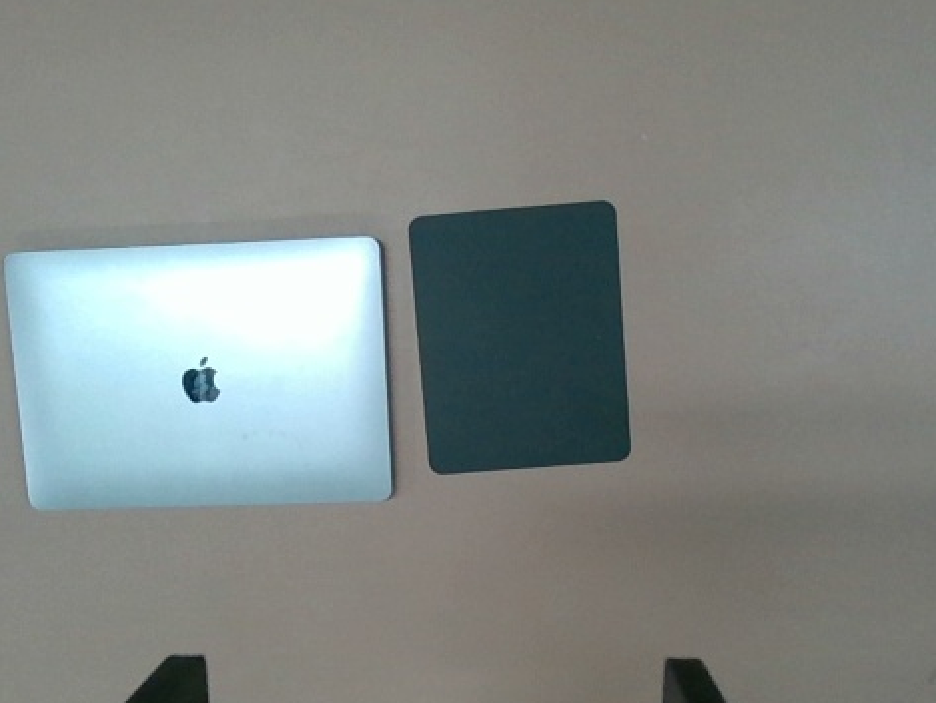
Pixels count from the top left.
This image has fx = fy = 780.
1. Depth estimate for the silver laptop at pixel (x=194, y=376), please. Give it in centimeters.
62.4cm
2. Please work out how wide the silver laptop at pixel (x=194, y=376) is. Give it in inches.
8.2in
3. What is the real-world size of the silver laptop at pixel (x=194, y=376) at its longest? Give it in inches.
12.0in
